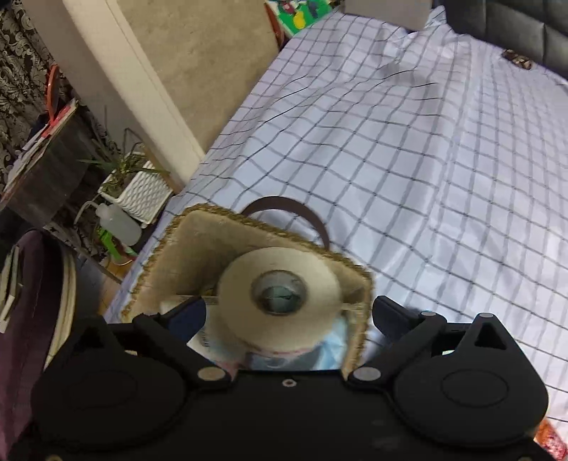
Range to the spot at [438, 214]? Give it in meters. Digits only.
0.294
the spot at [384, 40] or the spot at [99, 64] nearer to camera
spot at [99, 64]
The spot at [450, 198] — depth? Give it in meters. Digits only.
0.301
The spot at [263, 435] is it farther from camera than the spot at [121, 122]? Answer yes or no.
No
